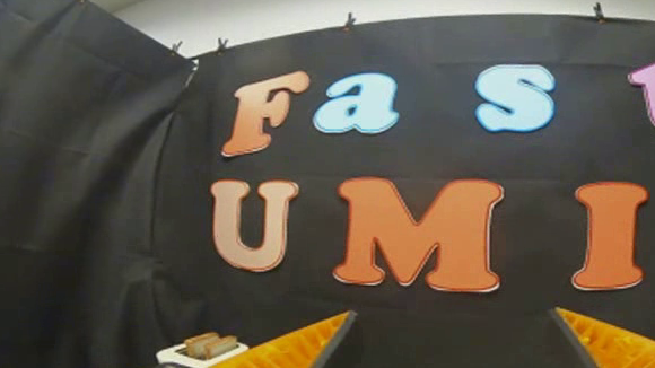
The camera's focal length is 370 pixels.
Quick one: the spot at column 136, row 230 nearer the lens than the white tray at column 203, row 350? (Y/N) N
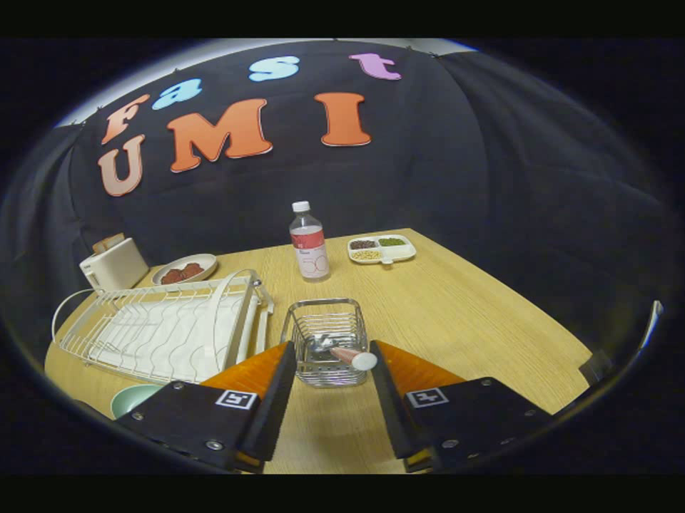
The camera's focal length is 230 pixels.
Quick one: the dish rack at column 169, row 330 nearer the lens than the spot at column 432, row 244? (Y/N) Y
